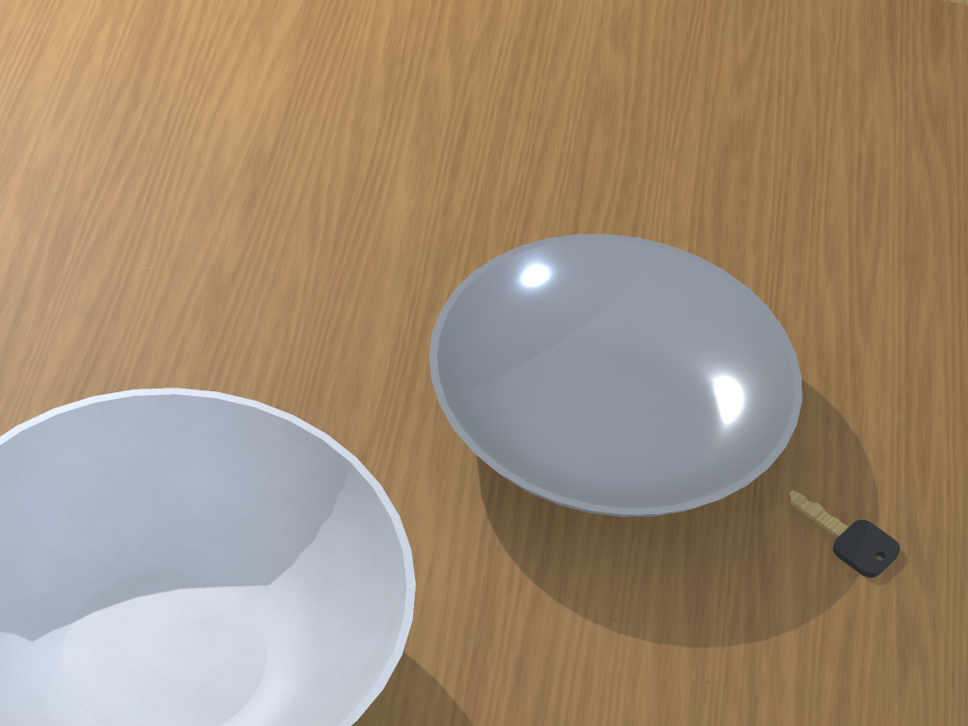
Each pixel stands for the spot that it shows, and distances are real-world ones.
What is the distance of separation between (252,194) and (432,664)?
0.242 meters

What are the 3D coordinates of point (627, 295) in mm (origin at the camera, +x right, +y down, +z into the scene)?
(57, -27, 903)

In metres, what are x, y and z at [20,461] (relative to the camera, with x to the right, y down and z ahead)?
(-0.161, 0.034, 0.789)

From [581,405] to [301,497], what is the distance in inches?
5.04

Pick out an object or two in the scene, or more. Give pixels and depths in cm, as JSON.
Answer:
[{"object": "bowl", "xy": [615, 374], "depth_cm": 88.6}]

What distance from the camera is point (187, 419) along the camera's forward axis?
0.808 m

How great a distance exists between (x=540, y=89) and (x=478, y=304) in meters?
0.157

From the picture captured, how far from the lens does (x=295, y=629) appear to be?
0.791 meters

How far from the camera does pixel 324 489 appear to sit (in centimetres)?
79.9

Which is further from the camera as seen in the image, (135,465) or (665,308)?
(665,308)

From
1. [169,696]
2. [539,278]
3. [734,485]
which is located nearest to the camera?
[169,696]

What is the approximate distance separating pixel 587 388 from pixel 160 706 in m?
0.215

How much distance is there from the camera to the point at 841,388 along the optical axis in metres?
0.898

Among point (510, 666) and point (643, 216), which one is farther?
point (643, 216)

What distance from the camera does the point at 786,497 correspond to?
0.858m

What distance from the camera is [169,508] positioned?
2.665 ft

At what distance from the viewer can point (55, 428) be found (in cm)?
79.4

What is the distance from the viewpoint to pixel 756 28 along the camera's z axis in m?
1.042
